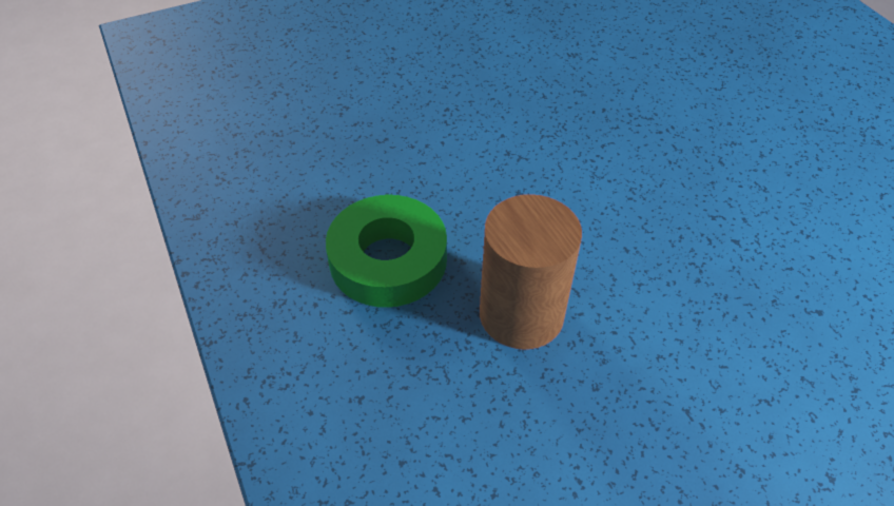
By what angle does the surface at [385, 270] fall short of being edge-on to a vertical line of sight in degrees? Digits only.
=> 90
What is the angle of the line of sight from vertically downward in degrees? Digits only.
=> 39
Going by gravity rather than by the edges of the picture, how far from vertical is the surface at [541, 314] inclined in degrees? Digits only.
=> 0
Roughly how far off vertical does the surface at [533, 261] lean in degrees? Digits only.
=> 88
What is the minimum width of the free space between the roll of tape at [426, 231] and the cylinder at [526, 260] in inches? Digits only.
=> 1.1
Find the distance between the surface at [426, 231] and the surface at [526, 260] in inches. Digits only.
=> 3.7
